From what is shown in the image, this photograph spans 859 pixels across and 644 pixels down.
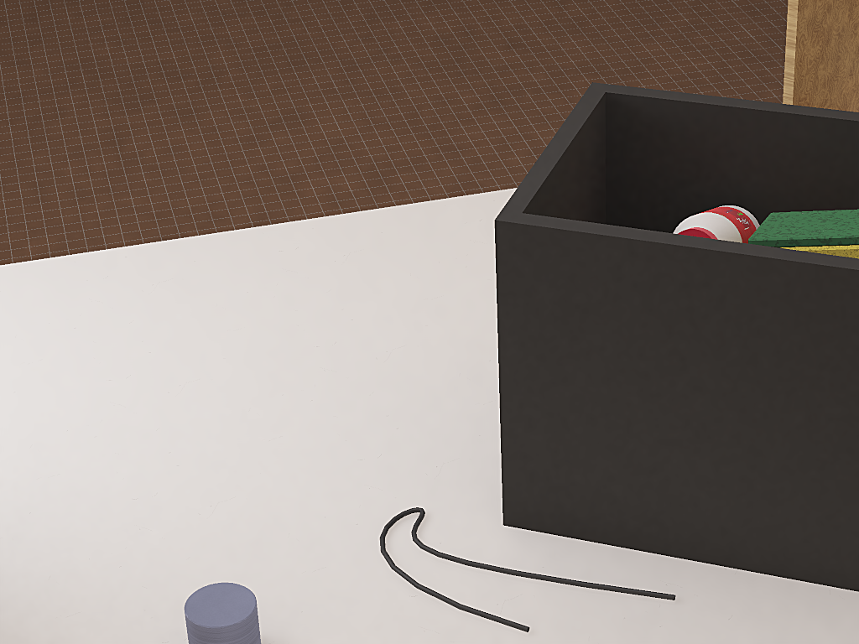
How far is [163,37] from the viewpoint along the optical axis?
12.094 ft

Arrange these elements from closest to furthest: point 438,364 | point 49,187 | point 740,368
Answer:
point 740,368 < point 438,364 < point 49,187

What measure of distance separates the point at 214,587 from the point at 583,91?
2.305 m

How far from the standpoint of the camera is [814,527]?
1219 millimetres

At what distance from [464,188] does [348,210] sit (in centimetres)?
18.5

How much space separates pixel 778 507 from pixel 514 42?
2.456 metres

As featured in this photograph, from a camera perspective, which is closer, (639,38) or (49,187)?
(49,187)

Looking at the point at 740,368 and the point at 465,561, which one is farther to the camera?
the point at 465,561

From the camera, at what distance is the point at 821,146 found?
4.267 ft

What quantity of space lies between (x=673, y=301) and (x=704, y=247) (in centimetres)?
4.1

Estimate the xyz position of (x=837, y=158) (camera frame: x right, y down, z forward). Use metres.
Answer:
(0.259, -0.104, 1.301)

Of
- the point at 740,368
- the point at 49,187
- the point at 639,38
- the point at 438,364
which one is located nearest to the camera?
the point at 740,368

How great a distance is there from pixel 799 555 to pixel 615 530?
115 mm

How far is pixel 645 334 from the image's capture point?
3.913 feet

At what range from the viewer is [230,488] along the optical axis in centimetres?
135.0

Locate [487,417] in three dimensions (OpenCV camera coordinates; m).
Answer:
(0.040, 0.066, 1.410)

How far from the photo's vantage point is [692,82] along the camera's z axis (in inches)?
134.87

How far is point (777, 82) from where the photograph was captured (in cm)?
341.2

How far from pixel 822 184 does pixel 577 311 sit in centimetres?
21.6

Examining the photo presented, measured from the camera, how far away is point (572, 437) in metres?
1.249

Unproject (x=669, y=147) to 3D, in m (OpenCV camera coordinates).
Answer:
(0.157, -0.114, 1.339)

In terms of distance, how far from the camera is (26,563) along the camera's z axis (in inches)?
50.74
